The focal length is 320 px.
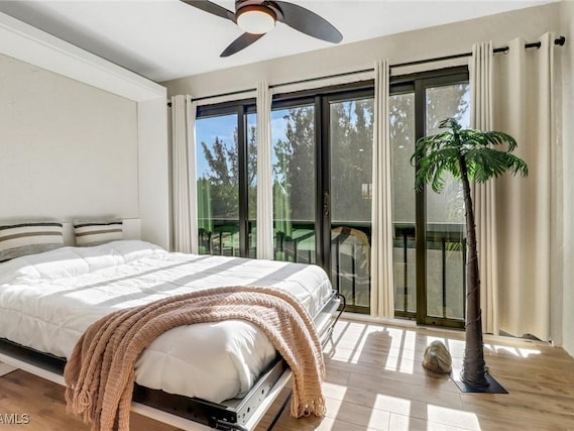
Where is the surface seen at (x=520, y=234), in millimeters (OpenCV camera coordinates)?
(1863, 153, 2569)

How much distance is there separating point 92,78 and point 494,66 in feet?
12.1

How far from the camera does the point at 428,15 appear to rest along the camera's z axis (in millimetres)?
2709

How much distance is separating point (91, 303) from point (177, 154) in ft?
8.21

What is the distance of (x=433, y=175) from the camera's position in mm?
2374

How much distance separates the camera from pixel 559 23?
2573mm

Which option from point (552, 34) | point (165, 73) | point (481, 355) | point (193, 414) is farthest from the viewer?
point (165, 73)

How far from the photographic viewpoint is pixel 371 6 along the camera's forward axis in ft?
8.38

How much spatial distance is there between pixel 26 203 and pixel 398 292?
3472mm

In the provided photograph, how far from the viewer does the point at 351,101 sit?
10.7 ft

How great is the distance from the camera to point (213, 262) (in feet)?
9.12

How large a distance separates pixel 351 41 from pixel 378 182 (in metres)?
1.41

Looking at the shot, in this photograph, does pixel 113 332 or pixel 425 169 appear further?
pixel 425 169

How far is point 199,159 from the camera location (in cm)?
400

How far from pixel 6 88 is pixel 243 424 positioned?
3.12 meters

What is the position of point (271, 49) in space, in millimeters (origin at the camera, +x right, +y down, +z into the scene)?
(-156, -1695, 3252)

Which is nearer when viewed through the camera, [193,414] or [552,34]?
[193,414]

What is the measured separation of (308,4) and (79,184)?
8.78 ft

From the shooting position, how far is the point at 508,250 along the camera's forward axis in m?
2.64

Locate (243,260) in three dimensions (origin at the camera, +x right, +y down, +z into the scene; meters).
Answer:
(-0.39, 0.41, 2.86)

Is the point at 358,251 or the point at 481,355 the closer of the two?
the point at 481,355

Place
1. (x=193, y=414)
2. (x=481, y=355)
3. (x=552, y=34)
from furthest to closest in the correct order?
1. (x=552, y=34)
2. (x=481, y=355)
3. (x=193, y=414)

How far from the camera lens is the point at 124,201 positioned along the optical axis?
365cm
